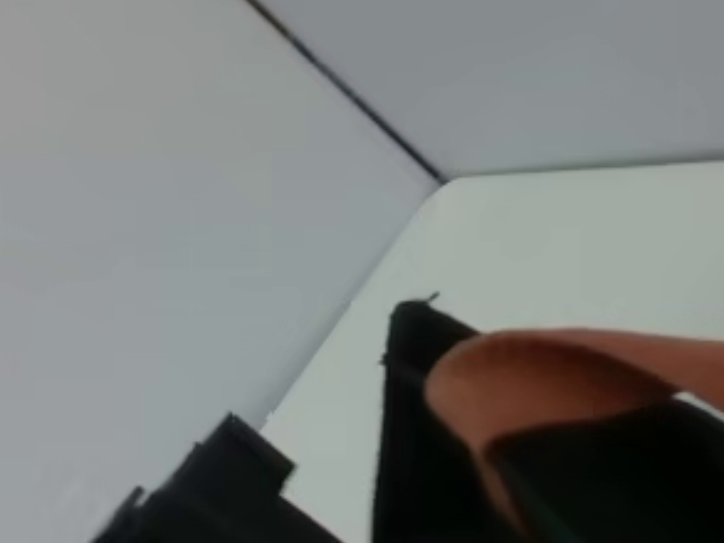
Quick one: depth of pixel (144, 80)?
A. 80.5 centimeters B. 311.8 centimeters C. 158.4 centimeters

A.

Distance from pixel (399, 75) to pixel (119, 336)?
A. 20.5 centimeters B. 9.6 centimeters

A.

Which object lies further away from the lens, pixel (673, 260) or pixel (119, 336)?
A. pixel (673, 260) B. pixel (119, 336)

B.

If I'm looking through this camera, how far away is pixel (678, 11)?
A. 18.7 centimeters B. 32.5 centimeters C. 98.9 centimeters D. 56.7 centimeters

D.

how far away is pixel (589, 141) from the camera in this shot
A. 530.2 centimeters B. 269.8 centimeters C. 69.9 centimeters D. 137.3 centimeters

C.

